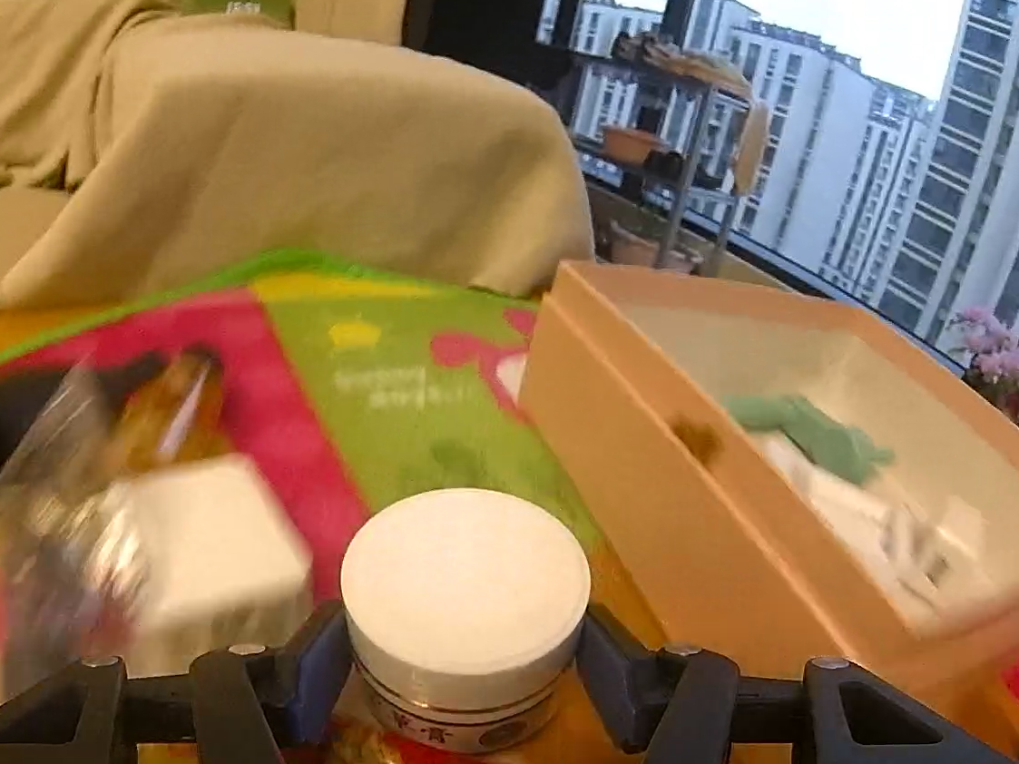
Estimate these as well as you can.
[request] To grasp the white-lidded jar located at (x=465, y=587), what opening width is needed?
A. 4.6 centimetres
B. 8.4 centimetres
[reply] A. 4.6 centimetres
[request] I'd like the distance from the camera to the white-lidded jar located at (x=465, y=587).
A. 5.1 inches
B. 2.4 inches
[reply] A. 5.1 inches
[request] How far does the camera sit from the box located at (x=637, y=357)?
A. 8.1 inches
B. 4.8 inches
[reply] A. 8.1 inches
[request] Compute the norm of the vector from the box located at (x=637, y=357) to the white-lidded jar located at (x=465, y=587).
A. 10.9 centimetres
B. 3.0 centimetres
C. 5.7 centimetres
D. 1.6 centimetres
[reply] A. 10.9 centimetres
